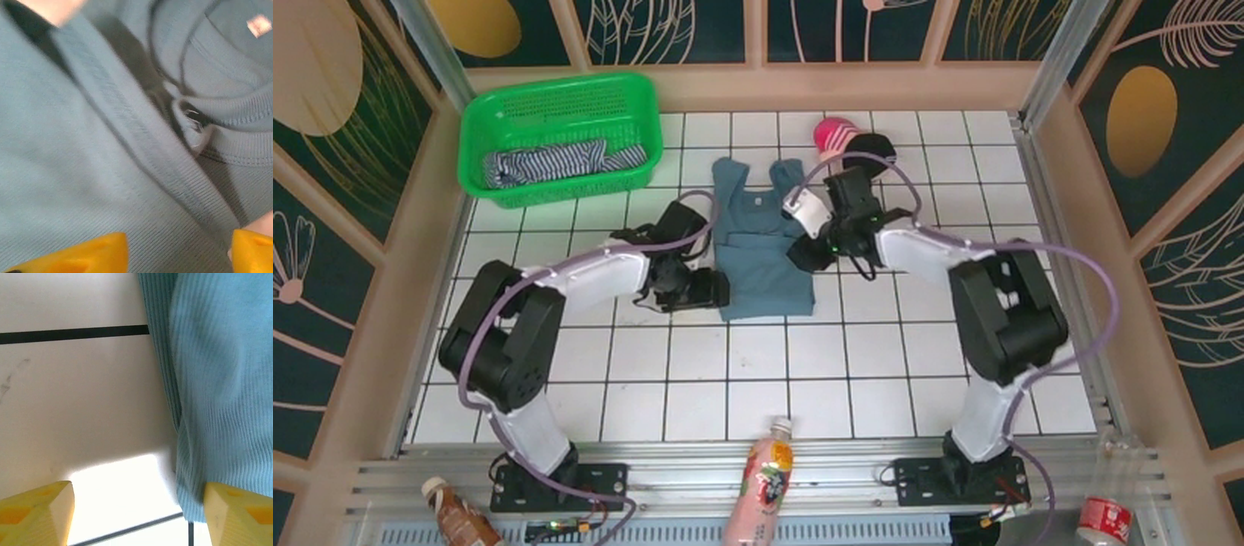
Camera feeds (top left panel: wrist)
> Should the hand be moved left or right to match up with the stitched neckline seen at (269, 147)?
Hmm, right.
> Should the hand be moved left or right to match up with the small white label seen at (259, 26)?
Hmm, right.
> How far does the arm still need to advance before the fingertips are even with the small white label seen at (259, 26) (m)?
Roughly 0.132 m ahead of the tips.
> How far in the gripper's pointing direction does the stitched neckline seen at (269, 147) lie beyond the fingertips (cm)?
About 7.6 cm.
